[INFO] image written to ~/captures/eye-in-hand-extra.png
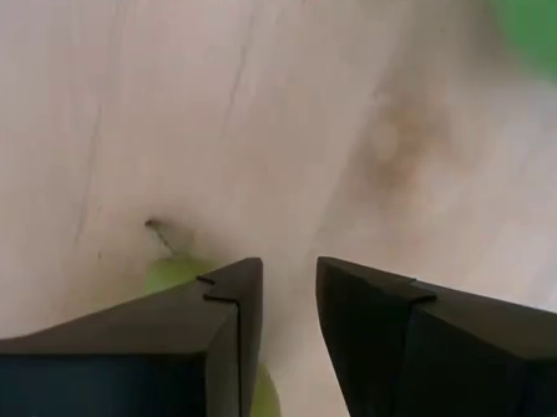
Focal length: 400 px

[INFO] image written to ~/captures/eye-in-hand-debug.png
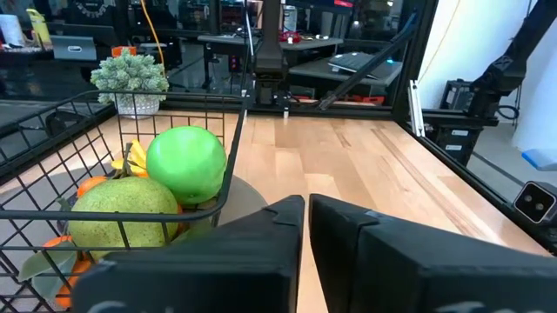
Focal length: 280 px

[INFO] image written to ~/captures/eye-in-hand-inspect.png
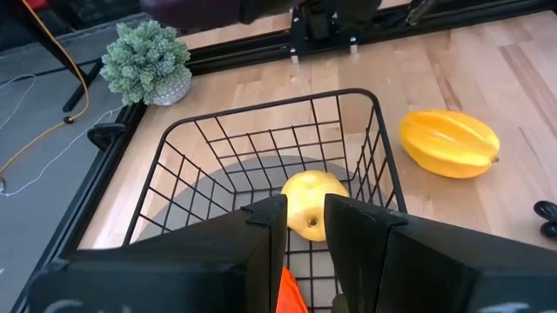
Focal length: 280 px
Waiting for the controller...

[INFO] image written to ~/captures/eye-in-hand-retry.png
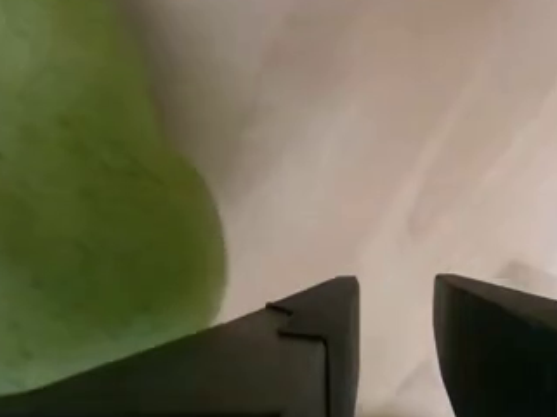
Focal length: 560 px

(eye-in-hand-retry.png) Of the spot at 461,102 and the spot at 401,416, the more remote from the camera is the spot at 401,416.
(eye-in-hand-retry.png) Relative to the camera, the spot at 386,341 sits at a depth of eight inches.
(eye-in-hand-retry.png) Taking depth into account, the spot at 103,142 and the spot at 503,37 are four inches apart.
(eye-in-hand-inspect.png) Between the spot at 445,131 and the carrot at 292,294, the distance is nine inches.
